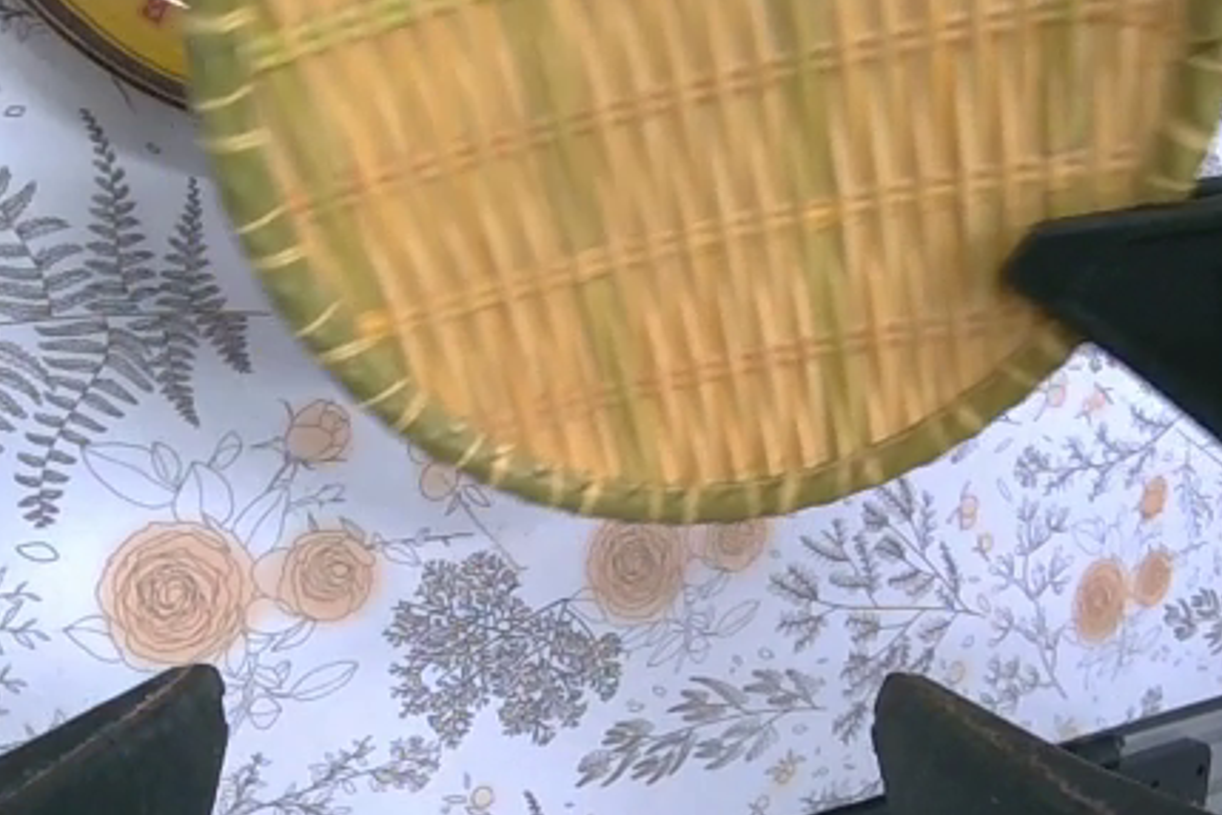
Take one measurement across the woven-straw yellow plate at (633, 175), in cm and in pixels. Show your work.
Real size ~ 17.2 cm
Opposite edges: (226, 195), (1177, 195)
Size in the image = 1177 - 226 = 951 px
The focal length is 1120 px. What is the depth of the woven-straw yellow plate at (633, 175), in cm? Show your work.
Depth = focal length * real size / size in the image = 1120 * 17.2 / 951 = 20.3 cm
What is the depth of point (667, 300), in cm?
21.8
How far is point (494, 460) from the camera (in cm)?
22.9
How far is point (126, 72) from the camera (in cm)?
25.1
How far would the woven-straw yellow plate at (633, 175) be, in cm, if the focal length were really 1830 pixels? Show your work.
Depth = focal length * real size / size in the image = 1830 * 17.2 / 951 = 33.1 cm
